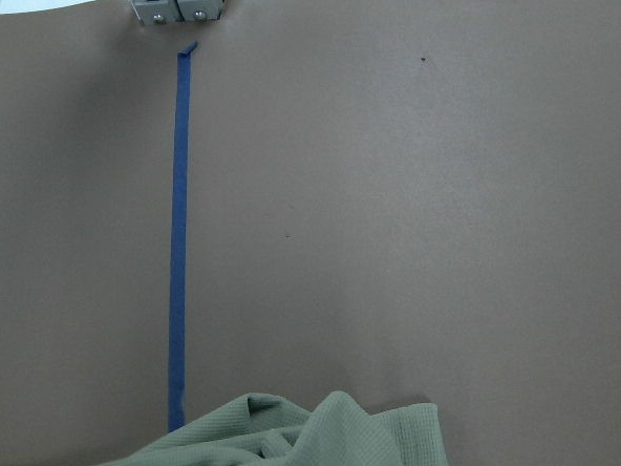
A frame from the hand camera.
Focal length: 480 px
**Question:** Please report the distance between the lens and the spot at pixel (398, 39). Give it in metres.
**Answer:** 0.382

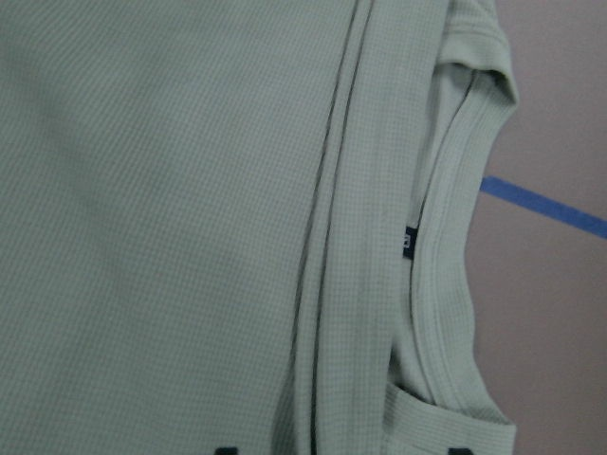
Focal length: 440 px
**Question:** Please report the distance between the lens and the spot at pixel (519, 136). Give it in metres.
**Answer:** 0.227

